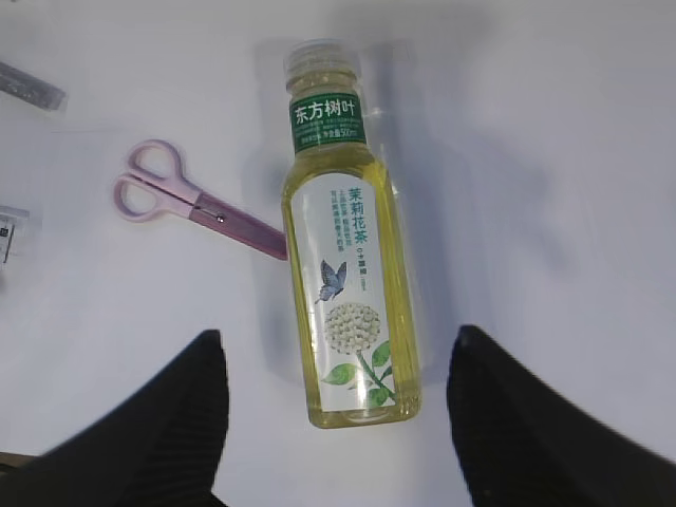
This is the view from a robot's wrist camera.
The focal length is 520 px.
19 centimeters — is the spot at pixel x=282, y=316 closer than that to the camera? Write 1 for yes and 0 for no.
0

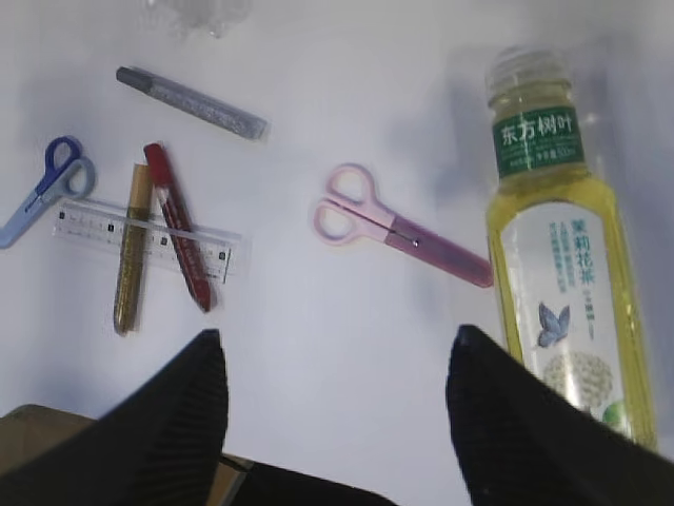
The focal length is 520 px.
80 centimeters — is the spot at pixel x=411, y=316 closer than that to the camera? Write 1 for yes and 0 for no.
1

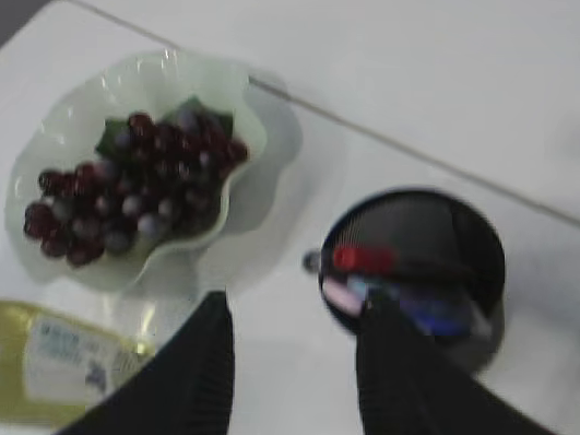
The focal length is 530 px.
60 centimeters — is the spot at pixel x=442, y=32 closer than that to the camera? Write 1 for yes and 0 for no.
1

